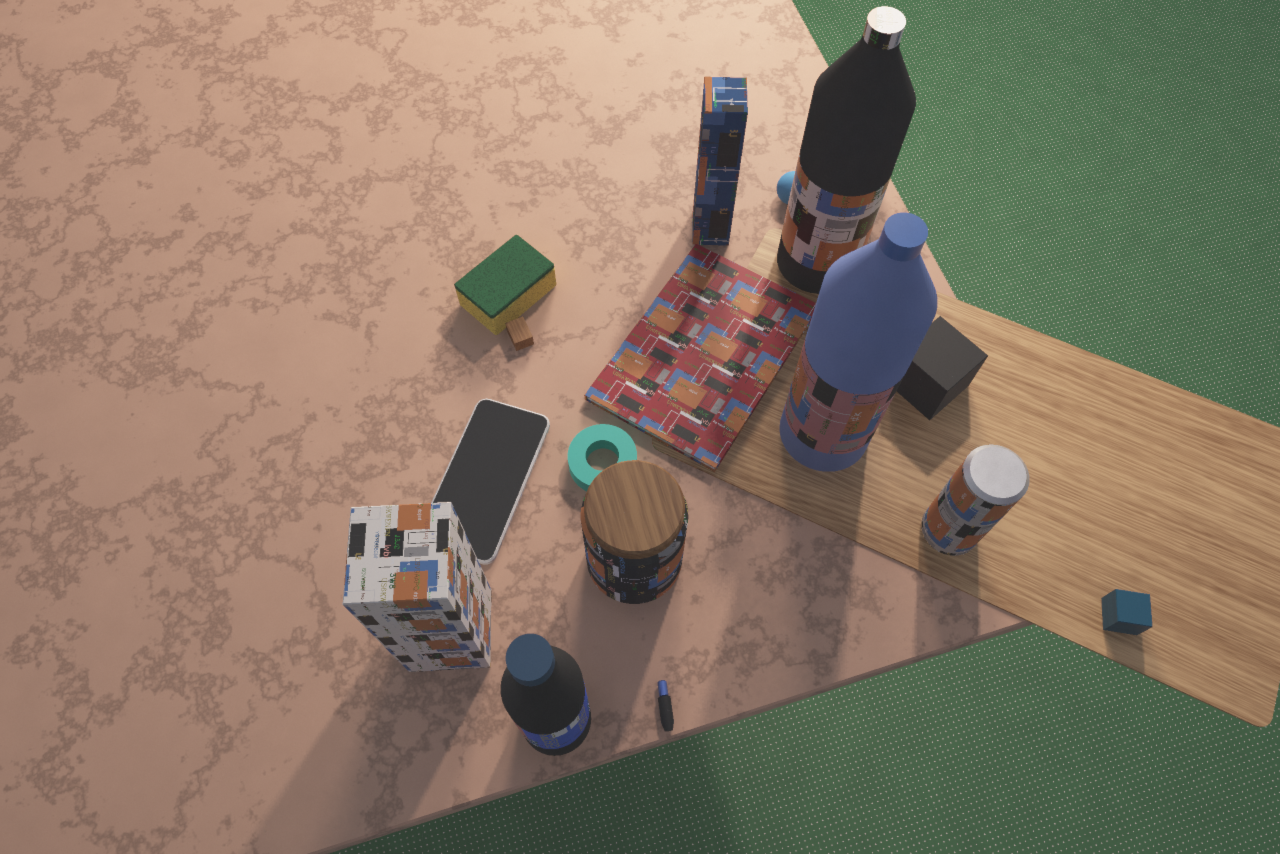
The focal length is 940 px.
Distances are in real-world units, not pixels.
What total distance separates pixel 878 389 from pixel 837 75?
26.4 centimetres

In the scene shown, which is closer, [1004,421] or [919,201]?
[1004,421]

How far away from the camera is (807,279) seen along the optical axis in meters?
0.979

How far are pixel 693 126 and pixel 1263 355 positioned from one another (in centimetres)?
158.4

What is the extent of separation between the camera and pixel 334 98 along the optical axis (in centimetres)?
112.1

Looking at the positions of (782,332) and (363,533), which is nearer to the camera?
(363,533)

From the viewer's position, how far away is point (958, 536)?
0.822 m

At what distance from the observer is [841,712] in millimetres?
1682

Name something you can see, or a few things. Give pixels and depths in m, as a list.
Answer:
- can [975, 499]: 0.759 m
- bottle [847, 152]: 0.811 m

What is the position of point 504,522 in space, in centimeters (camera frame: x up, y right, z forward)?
(-8.9, -12.6, 87.3)

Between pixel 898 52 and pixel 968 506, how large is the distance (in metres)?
0.373

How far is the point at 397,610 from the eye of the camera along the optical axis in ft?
2.131

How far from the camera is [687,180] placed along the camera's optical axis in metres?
1.068

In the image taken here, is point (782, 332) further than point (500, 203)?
No

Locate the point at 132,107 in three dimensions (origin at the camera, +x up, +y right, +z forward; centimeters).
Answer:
(37.8, -60.0, 111.3)

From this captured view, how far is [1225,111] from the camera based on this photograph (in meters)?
2.337

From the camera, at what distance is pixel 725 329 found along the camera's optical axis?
0.963 metres

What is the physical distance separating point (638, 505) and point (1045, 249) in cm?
173.9
